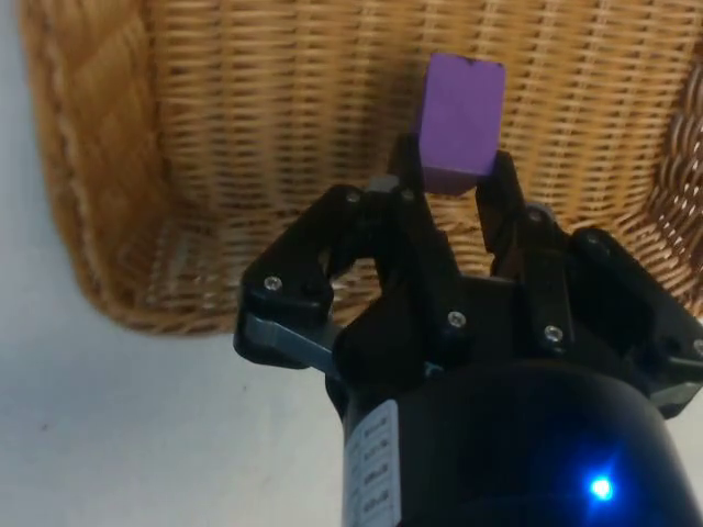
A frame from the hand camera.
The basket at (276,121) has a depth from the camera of 276 millimeters.
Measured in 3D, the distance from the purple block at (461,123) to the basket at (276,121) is 89 millimeters.
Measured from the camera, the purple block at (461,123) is 219 millimeters away.
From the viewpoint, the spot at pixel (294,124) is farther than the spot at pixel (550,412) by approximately 166 millimeters.
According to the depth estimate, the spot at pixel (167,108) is 266 millimeters from the camera.
